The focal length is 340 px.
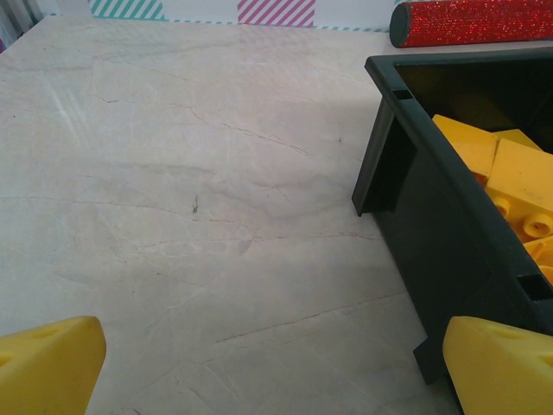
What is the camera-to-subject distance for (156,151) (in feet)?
0.772

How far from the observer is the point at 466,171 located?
0.116m

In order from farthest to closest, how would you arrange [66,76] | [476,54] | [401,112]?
1. [66,76]
2. [476,54]
3. [401,112]

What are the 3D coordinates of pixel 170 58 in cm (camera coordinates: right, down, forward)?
(-9.5, -14.2, 31.9)

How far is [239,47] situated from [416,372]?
31.1 centimetres

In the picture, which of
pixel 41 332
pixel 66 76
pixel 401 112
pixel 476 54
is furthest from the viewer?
pixel 66 76

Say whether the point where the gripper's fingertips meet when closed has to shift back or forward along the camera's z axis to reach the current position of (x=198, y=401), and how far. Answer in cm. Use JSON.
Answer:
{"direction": "forward", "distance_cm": 4.5}

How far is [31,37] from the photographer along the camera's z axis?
0.343m

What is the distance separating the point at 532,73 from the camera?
16.7 cm

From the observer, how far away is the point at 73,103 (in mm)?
270

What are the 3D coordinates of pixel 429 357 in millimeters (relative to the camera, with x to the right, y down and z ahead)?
(66, 62, 139)

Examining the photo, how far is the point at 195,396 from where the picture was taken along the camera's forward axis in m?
0.139

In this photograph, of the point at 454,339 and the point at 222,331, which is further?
the point at 222,331

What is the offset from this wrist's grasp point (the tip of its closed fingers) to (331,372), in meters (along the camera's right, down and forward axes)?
(0.025, 0.036, 0.053)

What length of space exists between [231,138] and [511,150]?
0.552 ft

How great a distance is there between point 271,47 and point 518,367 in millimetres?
335

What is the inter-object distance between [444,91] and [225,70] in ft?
0.663

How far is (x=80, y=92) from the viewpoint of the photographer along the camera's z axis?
28.1cm

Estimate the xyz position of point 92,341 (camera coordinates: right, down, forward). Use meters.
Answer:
(-0.047, 0.035, 0.088)

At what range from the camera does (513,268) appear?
0.303ft

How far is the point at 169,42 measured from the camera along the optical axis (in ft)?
1.112

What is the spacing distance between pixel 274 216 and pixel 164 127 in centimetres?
11.7

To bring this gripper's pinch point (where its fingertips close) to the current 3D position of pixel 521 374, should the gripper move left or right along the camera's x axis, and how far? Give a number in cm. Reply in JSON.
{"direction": "right", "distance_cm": 4.8}

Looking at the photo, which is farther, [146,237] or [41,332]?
[146,237]

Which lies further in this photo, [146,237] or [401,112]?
[146,237]

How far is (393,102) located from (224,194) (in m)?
0.112

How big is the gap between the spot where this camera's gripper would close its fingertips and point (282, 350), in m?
0.065
